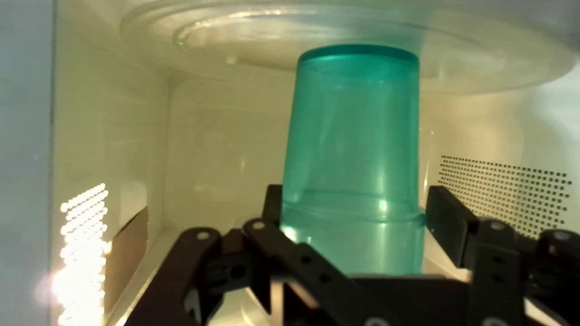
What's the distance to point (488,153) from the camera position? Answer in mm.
roughly 313 mm
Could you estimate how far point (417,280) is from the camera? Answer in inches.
roughly 3.7 in
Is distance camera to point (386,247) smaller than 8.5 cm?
no
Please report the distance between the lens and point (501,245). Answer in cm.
roughly 10.3 cm
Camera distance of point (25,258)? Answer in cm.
roughly 12.8 cm
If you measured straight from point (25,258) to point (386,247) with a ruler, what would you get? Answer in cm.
roughly 14.8 cm
